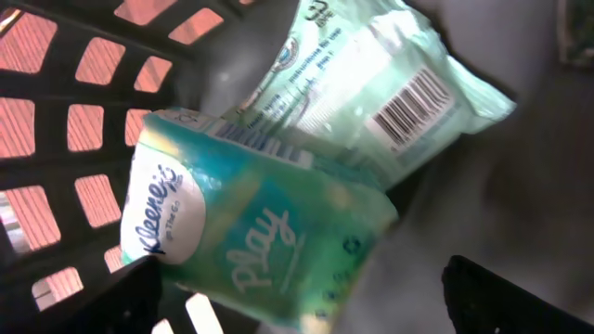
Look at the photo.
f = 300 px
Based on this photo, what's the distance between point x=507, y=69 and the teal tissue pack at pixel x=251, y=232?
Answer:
108 millimeters
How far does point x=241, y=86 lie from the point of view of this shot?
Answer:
141 millimeters
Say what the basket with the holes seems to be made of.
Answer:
Black plastic
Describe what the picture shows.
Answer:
Two shiny green packets with white lettering lie against the holed side of a black basket, with the dark tips of a gripper at the bottom of the view.
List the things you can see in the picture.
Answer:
There are two green packets, a black basket with a grid of holes, and parts of dark gripper fingers at the bottom edge.
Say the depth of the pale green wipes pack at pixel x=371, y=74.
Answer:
95 millimeters
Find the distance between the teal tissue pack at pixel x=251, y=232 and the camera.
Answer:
83 millimeters
